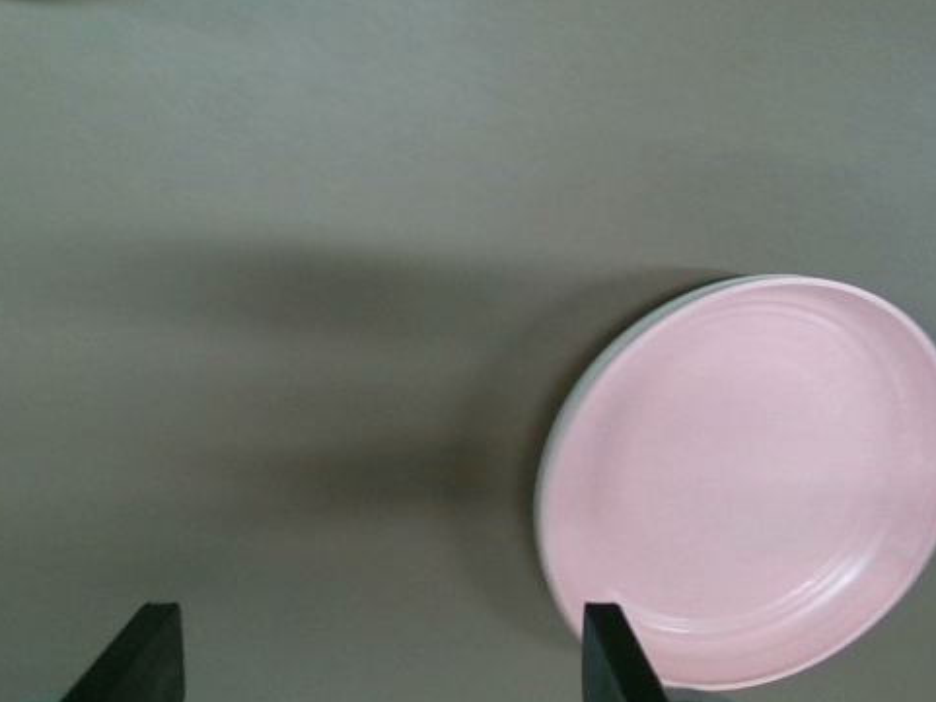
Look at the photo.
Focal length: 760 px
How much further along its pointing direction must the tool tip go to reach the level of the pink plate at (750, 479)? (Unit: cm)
roughly 19.0 centimetres
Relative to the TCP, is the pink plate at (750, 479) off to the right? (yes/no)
yes
